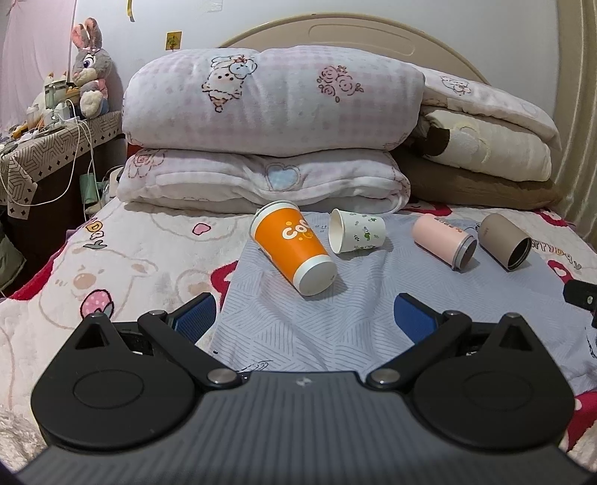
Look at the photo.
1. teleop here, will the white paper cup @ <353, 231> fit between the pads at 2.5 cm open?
no
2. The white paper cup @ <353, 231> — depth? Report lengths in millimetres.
~417 mm
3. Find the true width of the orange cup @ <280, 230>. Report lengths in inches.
~2.7 in
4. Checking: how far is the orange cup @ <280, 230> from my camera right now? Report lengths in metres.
~0.380 m
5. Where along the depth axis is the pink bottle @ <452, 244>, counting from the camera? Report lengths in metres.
~0.398 m
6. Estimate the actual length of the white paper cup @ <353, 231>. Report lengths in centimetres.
~9.7 cm
